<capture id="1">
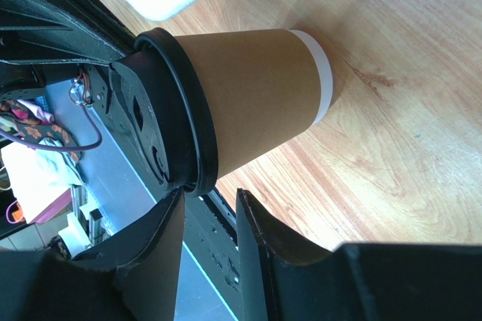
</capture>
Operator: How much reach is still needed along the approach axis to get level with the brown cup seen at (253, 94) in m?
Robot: around 0.031 metres
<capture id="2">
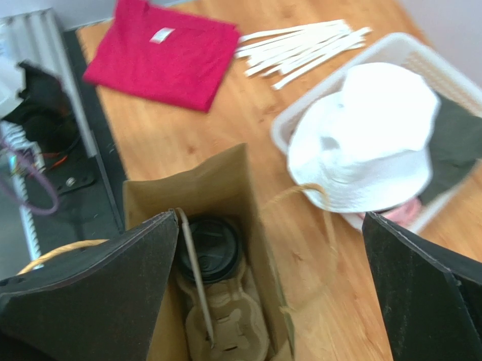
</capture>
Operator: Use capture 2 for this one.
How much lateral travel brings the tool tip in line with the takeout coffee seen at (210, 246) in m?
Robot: 0.080 metres to the left
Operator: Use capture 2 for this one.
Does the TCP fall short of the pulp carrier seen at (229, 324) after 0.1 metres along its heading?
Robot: no
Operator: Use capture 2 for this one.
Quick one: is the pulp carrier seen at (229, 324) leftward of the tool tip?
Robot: yes
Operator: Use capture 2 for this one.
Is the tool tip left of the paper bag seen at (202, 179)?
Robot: no
